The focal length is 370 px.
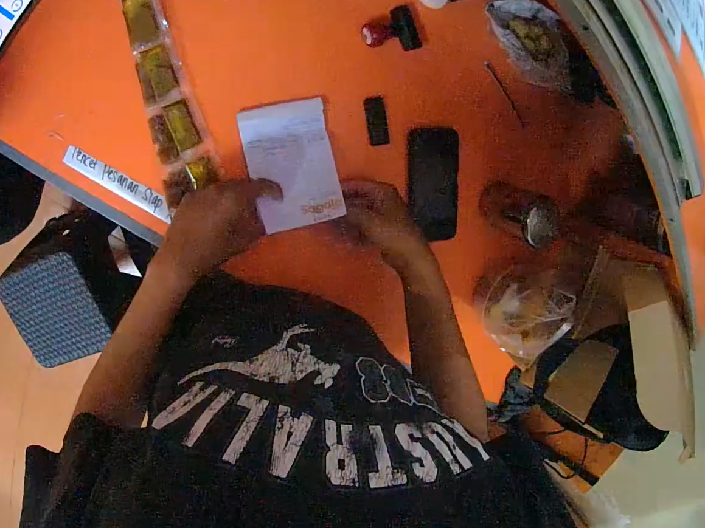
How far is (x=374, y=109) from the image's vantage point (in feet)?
1.527

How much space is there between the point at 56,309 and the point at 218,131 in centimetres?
65.9

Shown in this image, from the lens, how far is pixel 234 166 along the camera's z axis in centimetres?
43.6

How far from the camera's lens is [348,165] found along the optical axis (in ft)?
1.578

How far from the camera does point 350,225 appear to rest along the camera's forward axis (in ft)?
1.533

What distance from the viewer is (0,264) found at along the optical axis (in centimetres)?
109.5

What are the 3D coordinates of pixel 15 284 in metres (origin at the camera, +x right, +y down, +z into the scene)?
(-0.793, 0.054, 0.616)

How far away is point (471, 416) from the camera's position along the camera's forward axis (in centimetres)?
44.0

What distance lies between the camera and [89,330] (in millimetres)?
723

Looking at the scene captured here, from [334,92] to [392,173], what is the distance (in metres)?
0.137

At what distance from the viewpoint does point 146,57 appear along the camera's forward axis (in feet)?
1.113

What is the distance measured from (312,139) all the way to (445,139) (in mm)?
199

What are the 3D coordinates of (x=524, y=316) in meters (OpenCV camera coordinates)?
(0.276, 0.083, 0.546)

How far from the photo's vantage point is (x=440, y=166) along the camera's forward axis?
20.51 inches

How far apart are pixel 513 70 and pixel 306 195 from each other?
0.378m

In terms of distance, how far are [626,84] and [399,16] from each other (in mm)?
325

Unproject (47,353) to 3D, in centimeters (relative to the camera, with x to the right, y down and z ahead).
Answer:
(-77.1, 24.0, 69.9)

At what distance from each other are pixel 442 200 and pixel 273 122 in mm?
267
